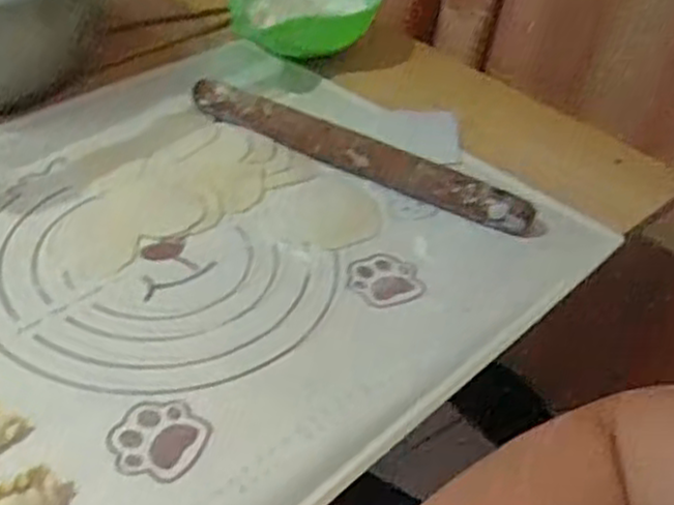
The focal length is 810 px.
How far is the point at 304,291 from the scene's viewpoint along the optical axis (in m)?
0.51

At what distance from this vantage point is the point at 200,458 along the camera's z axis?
1.334 ft

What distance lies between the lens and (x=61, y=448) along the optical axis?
398mm

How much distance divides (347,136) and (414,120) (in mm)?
129

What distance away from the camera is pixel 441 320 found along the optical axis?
1.665ft

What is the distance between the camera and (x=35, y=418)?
41.3 centimetres

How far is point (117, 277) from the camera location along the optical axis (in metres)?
0.50

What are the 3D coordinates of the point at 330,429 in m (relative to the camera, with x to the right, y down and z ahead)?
(-0.003, 0.095, 0.434)

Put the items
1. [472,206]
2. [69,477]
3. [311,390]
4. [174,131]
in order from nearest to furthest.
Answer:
[69,477] < [311,390] < [472,206] < [174,131]

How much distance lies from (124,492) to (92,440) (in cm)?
3.5

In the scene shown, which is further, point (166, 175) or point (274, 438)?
point (166, 175)

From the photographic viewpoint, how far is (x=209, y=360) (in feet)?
1.50

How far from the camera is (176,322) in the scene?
0.48 metres

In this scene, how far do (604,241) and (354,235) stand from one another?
0.577 feet

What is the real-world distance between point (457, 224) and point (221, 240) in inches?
6.64

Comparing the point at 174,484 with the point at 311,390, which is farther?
the point at 311,390

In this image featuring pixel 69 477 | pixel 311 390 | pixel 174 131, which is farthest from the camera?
pixel 174 131

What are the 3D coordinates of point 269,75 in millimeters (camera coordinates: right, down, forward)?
(-61, -161, 733)

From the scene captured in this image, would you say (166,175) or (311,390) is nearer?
(311,390)

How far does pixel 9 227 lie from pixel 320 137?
0.23 metres

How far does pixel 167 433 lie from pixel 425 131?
1.320 ft

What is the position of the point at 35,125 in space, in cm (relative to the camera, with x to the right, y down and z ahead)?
(-23.4, -9.9, 62.0)

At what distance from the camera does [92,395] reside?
0.43 m
